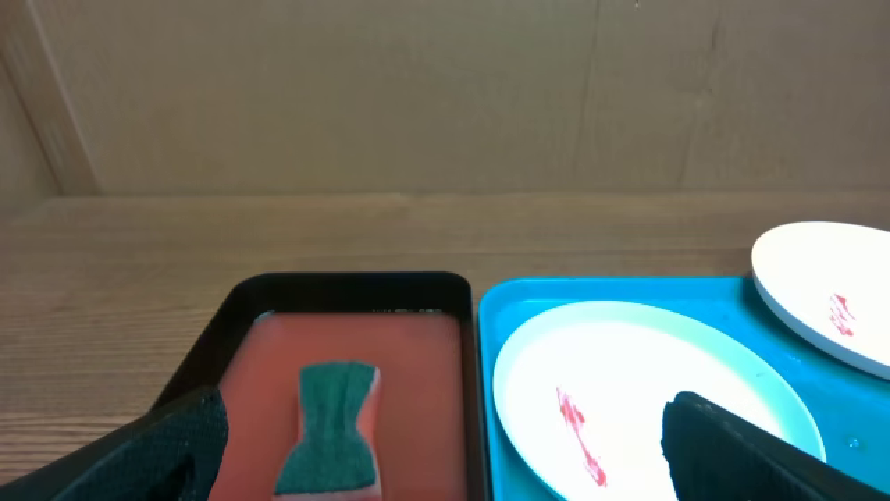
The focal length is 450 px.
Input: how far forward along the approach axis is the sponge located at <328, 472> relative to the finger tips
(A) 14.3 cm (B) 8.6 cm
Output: (B)
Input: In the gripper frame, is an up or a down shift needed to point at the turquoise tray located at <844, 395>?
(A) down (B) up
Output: (A)
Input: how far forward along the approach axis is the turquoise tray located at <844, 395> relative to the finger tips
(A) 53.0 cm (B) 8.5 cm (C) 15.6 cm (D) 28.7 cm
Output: (C)
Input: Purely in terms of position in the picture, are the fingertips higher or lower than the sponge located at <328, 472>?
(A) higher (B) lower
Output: (A)
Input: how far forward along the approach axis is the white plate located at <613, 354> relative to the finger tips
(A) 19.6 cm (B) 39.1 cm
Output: (A)
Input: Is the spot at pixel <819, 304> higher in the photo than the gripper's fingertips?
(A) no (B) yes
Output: (B)
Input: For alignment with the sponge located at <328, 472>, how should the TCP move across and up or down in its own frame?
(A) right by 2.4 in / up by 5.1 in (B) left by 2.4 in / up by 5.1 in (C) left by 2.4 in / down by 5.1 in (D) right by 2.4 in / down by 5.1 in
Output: (C)
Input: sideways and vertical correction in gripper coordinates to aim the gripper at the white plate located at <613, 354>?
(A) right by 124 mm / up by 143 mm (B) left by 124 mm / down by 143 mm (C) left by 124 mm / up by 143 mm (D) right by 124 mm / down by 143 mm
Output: (D)
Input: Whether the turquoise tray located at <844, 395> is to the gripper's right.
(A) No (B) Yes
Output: (B)
